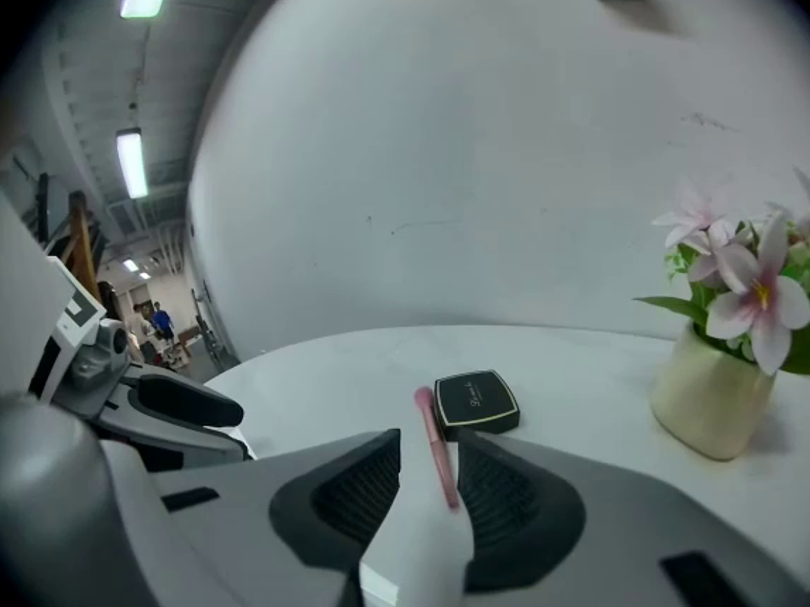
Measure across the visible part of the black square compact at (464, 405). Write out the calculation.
Physical size ≈ 6.8 cm
Endpoints: (434, 410), (515, 398)
Size in the image = √((515 - 434)² + (410 - 398)²) = 82 px
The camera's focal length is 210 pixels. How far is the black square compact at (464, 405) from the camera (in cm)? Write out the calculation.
Depth = focal length · physical size / size in the image = 210 · 6.8 / 82 = 17.4 cm
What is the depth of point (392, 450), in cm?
9.4
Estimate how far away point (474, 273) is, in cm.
33.5
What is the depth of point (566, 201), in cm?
23.3
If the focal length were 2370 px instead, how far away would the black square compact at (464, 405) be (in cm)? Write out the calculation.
Depth = focal length · physical size / size in the image = 2370 · 6.8 / 82 = 196.5 cm
